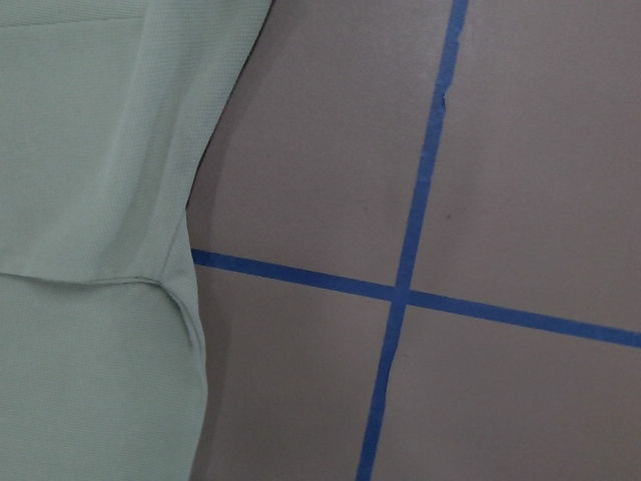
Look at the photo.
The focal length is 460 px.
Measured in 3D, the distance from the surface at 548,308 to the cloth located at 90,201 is 0.311 m.
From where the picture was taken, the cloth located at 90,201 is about 0.309 m away.
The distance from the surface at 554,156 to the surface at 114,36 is 0.303 m.
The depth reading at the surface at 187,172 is 0.300 m.
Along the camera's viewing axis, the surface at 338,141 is 0.307 m out.
